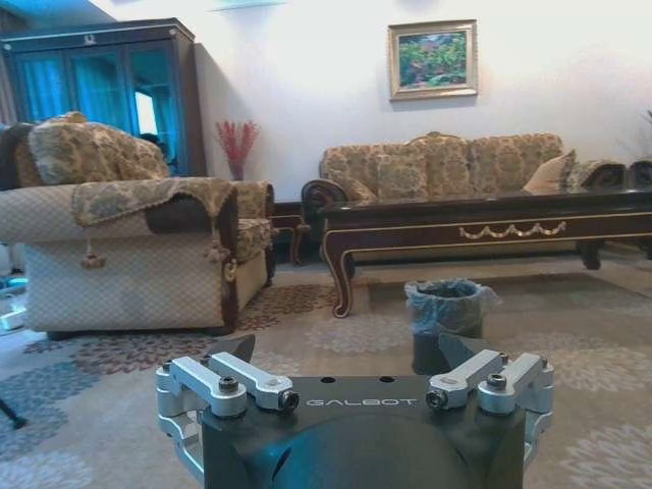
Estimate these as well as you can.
Which is the closer of the two, the surface at x=315, y=180 or the surface at x=618, y=292?
=> The surface at x=618, y=292.
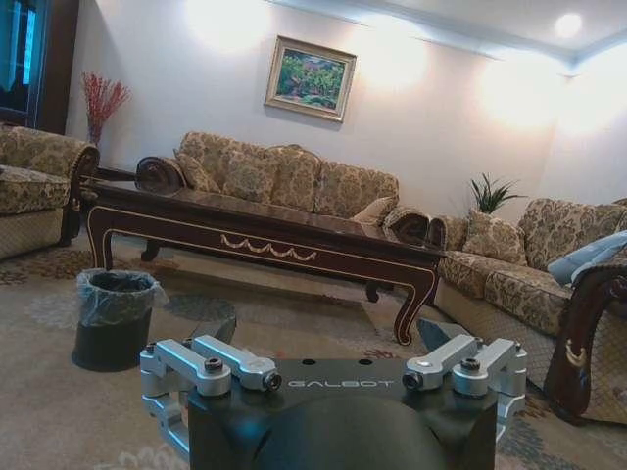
Which is the closer of the two, the surface at x=514, y=246 or the surface at x=108, y=242?
=> The surface at x=108, y=242.
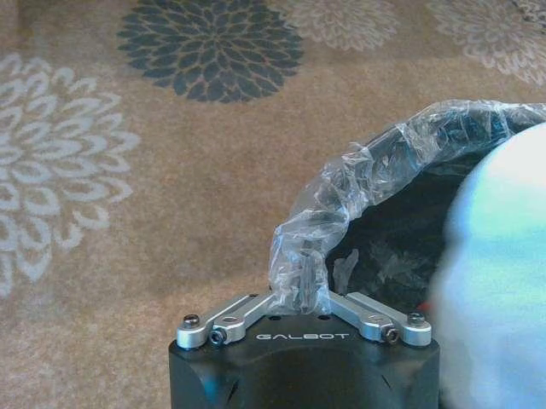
Which is the closer of the two, the surface at x=131, y=395 or the surface at x=230, y=236?
=> The surface at x=131, y=395.
